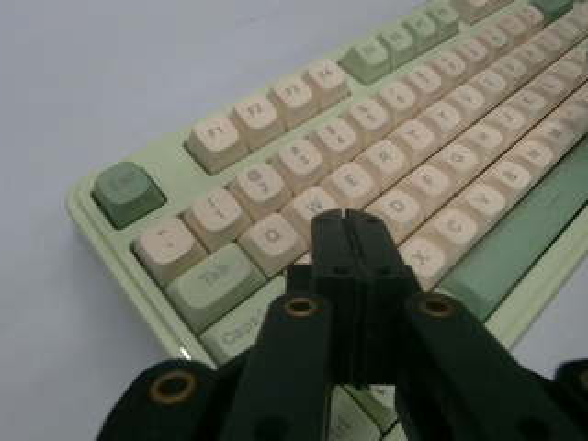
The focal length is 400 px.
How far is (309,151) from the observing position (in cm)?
15.2

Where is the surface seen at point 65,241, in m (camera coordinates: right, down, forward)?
(-0.095, 0.009, 0.166)

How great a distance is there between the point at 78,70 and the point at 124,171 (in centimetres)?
13.0

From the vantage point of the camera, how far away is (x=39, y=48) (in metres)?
0.237

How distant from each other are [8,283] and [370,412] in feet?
0.466

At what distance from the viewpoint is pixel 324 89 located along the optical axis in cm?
17.0

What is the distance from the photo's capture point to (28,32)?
24.6 cm

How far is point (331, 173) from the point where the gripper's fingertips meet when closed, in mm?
45

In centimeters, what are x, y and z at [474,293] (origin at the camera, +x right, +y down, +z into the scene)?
(5.9, 2.4, 12.9)

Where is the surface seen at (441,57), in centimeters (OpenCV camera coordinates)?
(7.1, -7.8, 18.9)

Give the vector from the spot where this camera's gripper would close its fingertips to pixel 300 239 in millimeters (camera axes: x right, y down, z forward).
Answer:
(-10, -1, 23)

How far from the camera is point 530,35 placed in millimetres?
215

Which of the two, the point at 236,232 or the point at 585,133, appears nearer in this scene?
the point at 236,232

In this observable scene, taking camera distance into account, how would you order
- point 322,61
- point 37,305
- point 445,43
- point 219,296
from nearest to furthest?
point 219,296, point 37,305, point 322,61, point 445,43

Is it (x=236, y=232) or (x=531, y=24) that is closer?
(x=236, y=232)

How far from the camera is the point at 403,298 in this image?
0.074 meters

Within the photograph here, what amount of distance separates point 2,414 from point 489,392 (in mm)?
149

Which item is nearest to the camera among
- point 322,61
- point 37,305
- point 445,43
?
point 37,305

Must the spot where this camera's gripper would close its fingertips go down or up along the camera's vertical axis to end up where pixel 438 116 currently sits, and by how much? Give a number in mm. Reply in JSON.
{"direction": "up", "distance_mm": 52}

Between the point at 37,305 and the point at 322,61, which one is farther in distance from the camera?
the point at 322,61

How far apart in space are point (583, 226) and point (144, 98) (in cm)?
21.5

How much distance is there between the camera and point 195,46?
0.244 meters

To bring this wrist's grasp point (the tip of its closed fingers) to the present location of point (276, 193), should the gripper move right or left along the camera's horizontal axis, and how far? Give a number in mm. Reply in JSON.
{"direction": "left", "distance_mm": 18}

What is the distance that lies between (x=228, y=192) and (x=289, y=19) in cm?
17.7

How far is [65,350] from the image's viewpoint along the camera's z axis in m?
0.142

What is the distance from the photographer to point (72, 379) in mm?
136

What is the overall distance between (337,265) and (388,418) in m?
0.057
